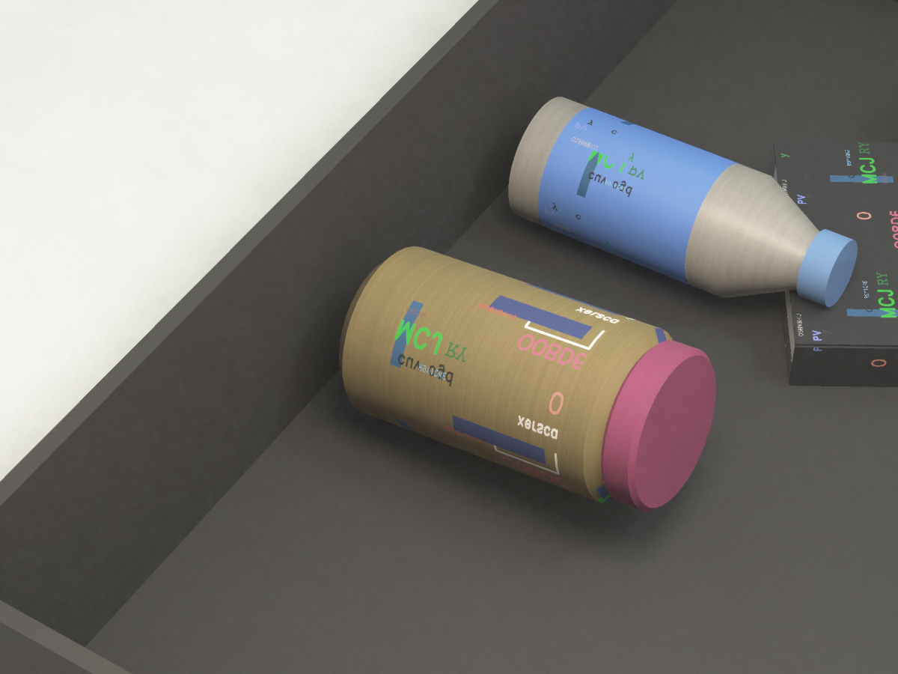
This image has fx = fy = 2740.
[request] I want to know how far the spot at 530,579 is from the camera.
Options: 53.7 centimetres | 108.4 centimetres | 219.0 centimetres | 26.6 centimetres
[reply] 108.4 centimetres
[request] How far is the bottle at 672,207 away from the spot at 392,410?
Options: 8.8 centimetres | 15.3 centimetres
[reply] 15.3 centimetres
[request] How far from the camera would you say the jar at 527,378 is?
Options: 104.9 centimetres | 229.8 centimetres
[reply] 104.9 centimetres
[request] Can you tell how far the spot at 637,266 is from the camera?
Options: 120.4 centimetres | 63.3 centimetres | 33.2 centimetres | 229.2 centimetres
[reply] 120.4 centimetres
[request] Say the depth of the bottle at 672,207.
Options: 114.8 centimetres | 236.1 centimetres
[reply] 114.8 centimetres
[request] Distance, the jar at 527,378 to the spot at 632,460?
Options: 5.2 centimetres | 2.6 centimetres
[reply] 5.2 centimetres
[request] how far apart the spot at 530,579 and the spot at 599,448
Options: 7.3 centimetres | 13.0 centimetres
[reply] 7.3 centimetres
